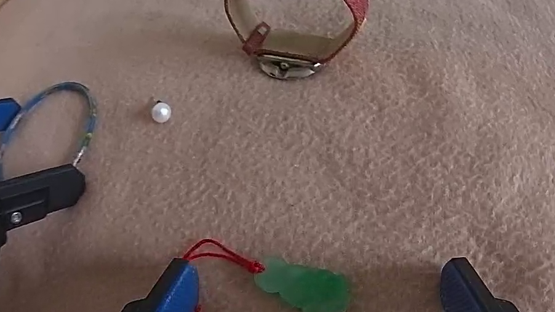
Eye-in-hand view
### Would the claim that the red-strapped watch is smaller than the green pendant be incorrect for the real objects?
yes

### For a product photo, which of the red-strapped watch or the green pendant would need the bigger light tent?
the red-strapped watch

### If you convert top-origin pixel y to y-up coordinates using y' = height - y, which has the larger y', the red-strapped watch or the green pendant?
the red-strapped watch

